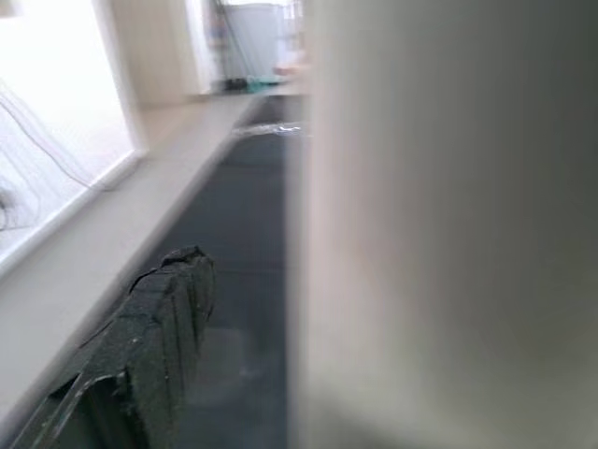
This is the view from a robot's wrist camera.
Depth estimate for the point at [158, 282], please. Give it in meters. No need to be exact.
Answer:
Roughly 0.08 meters from the viewpoint.
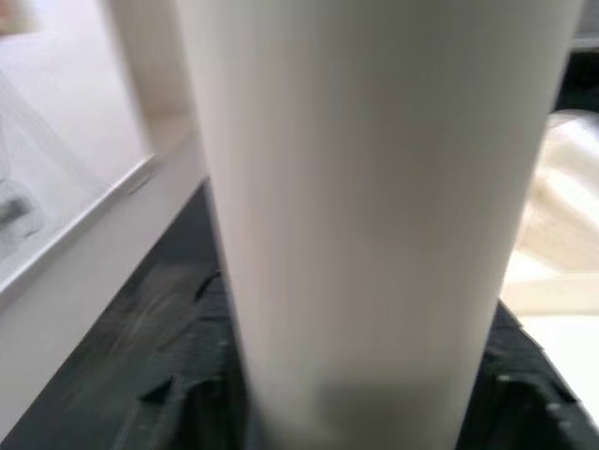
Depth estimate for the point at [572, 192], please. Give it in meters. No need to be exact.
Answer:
Roughly 0.36 meters from the viewpoint.
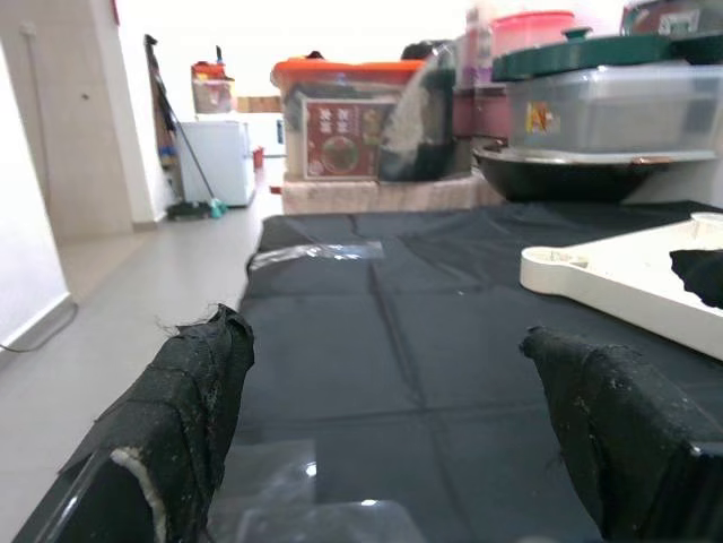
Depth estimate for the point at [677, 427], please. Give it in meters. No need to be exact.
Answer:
Roughly 0.06 meters from the viewpoint.
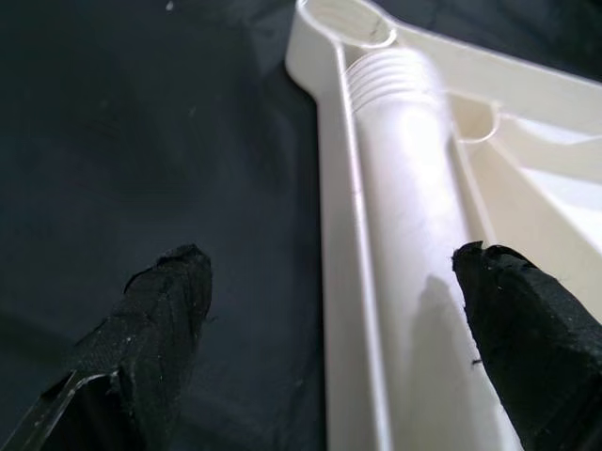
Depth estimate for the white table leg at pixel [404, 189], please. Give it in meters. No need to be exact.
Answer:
Roughly 0.14 meters from the viewpoint.
